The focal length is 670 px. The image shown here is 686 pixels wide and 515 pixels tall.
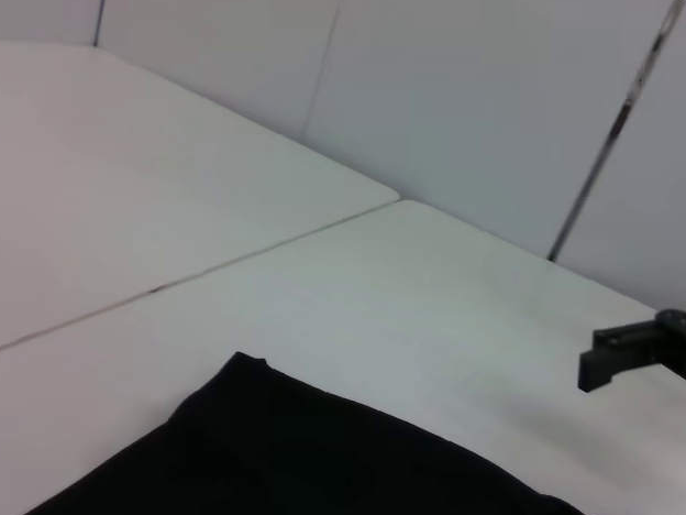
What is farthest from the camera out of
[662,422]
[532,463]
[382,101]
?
[382,101]

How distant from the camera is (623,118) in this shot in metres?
0.763

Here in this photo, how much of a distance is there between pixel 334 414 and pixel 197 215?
286 mm

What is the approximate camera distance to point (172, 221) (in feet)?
1.976

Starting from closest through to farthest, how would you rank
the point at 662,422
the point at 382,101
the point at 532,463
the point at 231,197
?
the point at 532,463 < the point at 662,422 < the point at 231,197 < the point at 382,101

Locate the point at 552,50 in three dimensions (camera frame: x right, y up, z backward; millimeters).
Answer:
(240, 238, -778)

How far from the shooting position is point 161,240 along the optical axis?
0.563 meters

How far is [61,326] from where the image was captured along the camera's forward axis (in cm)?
42.0

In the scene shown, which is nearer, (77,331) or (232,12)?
(77,331)

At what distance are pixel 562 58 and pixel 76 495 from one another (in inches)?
26.97

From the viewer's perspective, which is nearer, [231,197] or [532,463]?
[532,463]

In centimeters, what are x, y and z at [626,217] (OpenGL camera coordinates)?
(33.0, 4.7, -79.1)

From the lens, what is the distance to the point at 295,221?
2.280ft

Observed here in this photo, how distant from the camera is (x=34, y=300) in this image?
1.426ft

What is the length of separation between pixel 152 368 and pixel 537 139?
1.878 ft

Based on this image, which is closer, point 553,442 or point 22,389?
point 22,389

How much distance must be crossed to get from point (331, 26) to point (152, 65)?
0.322 m

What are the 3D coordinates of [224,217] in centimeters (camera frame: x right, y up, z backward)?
(-11.5, 3.9, -64.9)

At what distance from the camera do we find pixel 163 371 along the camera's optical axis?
41.0cm

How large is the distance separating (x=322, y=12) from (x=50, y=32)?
16.41 inches

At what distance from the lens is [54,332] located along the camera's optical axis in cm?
41.2

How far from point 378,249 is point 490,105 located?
0.262 m

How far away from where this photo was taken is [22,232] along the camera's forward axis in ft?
1.656
